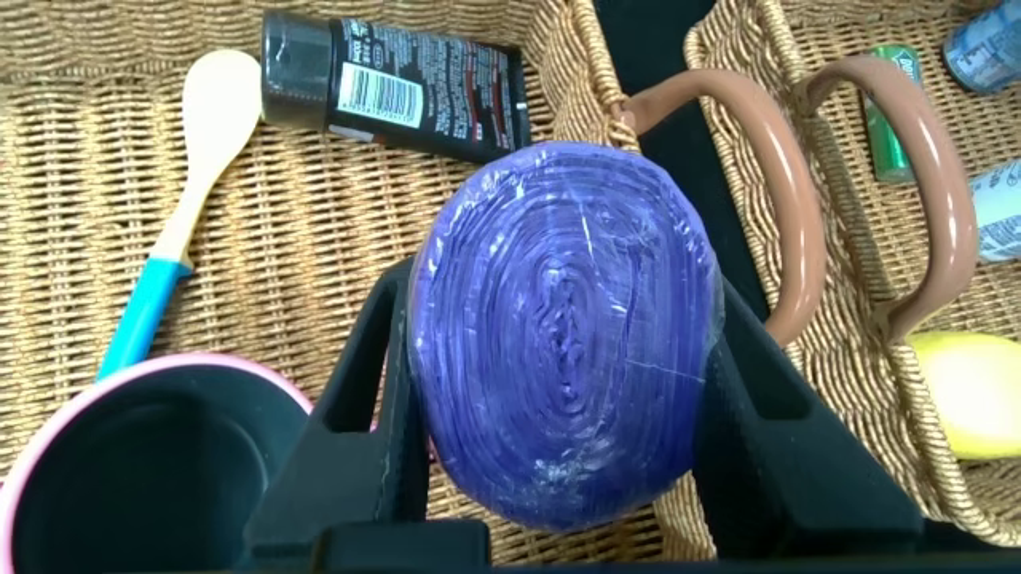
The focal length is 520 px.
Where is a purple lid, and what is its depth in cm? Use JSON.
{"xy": [559, 326], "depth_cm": 8.4}
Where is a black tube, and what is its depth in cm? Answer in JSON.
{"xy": [398, 83], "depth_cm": 23.1}
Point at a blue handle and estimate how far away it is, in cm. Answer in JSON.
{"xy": [145, 311], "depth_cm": 21.1}
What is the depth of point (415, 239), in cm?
25.5
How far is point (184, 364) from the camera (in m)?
0.161
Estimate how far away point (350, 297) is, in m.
0.241
